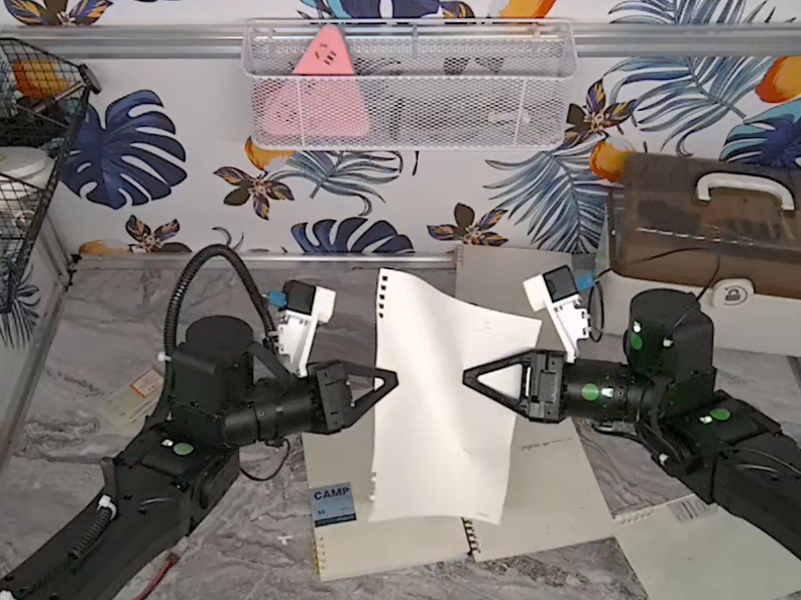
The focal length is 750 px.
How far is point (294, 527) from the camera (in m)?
0.944
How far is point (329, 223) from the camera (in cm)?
123.0
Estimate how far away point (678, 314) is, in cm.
62.7
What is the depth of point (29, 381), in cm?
114.5
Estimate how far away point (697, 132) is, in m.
1.085
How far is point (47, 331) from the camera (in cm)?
120.9
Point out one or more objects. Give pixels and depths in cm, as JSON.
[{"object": "pink triangle ruler", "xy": [301, 106], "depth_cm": 89.2}]
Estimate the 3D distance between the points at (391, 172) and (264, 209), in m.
0.218
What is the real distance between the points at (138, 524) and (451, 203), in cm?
80.6
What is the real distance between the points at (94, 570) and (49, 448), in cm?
58.2
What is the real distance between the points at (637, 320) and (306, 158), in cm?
64.6
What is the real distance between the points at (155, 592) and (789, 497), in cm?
69.0
